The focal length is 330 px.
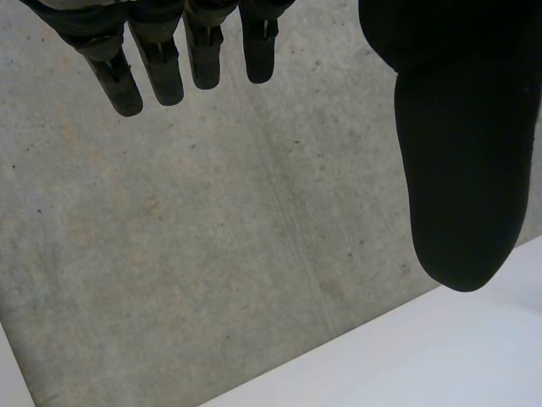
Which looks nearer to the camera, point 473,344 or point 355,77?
point 473,344

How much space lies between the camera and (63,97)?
634mm

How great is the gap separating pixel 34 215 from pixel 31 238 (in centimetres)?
4.3

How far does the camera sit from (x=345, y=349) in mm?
651

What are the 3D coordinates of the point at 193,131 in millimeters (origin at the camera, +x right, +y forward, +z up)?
(-160, 677, 152)

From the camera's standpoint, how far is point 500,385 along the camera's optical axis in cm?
43.2

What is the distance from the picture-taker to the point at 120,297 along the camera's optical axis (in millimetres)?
640

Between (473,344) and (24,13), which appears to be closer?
(473,344)

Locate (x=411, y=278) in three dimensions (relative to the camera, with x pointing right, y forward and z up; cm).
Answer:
(32.0, 76.0, -16.6)

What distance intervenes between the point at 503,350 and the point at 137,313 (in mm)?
626

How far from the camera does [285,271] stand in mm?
705

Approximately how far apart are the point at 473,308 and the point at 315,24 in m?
0.670

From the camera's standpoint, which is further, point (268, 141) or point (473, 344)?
point (268, 141)

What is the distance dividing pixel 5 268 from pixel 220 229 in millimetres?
398

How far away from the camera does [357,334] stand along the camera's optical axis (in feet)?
2.277

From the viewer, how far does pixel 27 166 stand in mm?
618

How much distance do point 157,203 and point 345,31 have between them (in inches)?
22.06

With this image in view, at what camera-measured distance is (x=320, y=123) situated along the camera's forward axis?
731 mm

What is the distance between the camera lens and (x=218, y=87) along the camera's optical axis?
0.691 meters

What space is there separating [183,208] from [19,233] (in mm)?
301

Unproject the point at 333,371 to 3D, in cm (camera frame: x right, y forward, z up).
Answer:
(11.1, 59.5, -29.8)
